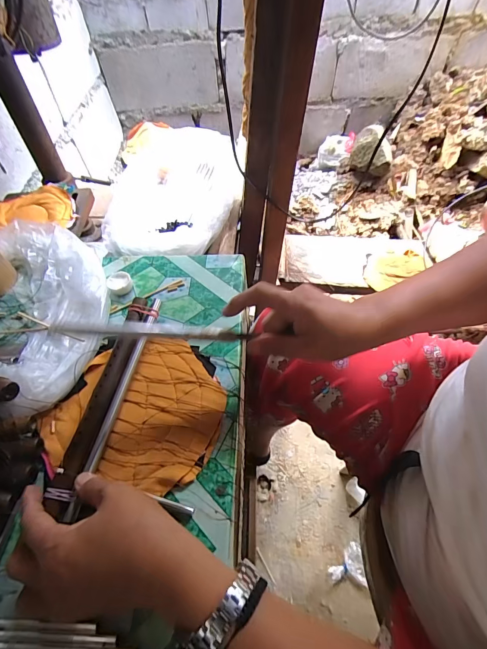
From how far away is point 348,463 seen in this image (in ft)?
1.44

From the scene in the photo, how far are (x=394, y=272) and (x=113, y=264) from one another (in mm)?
696

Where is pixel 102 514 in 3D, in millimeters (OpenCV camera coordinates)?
(-100, 134, 236)

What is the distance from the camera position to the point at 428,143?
1.20 meters

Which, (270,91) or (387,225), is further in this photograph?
(387,225)

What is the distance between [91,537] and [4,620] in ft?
0.38

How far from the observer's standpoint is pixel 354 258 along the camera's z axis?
89.8 cm

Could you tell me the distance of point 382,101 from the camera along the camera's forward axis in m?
1.33

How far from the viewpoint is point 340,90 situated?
131.2 cm

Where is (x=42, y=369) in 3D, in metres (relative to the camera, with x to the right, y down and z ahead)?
(-0.202, 0.045, 0.334)

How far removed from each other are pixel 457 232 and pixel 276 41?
1.01 meters

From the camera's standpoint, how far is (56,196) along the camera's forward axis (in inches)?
24.34

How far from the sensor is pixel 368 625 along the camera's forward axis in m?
0.67

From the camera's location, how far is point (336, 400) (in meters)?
0.42

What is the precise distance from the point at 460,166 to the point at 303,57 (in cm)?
98.2

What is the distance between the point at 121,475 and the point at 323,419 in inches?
10.09

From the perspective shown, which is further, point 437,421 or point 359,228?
point 359,228

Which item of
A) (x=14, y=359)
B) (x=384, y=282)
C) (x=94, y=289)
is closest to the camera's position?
(x=14, y=359)

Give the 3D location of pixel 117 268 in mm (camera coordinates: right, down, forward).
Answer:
(-179, -79, 471)

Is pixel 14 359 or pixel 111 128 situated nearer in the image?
pixel 14 359

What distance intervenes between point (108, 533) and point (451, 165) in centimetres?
141.0

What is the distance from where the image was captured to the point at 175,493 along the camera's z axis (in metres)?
0.30

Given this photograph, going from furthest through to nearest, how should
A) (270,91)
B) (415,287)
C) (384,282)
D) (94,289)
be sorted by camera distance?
(384,282), (270,91), (94,289), (415,287)
